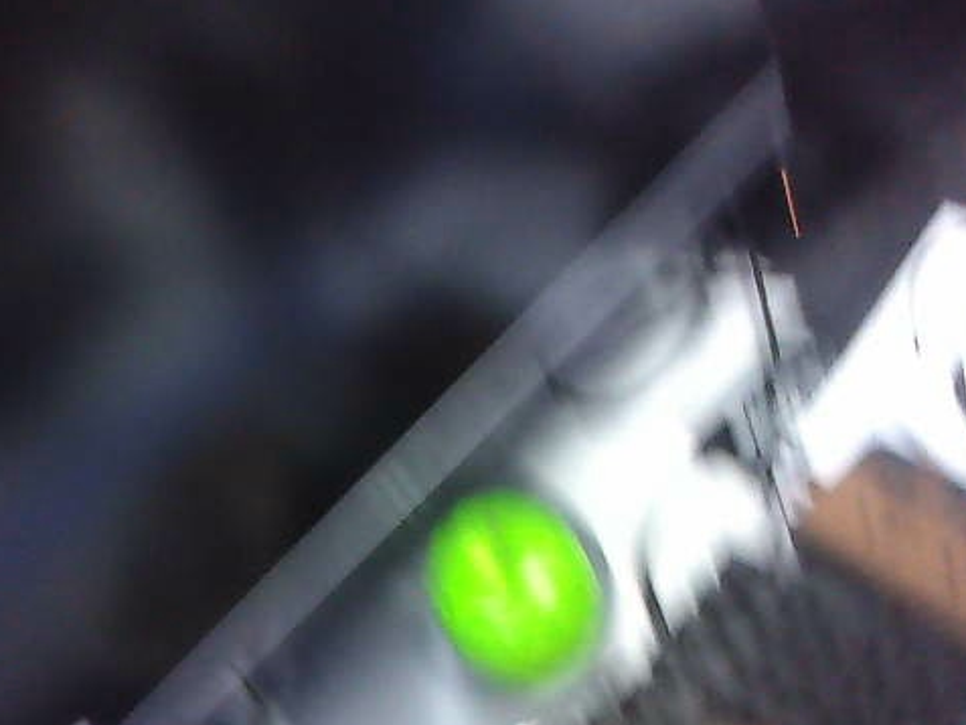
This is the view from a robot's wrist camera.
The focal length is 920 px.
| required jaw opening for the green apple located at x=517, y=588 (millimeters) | 79 |
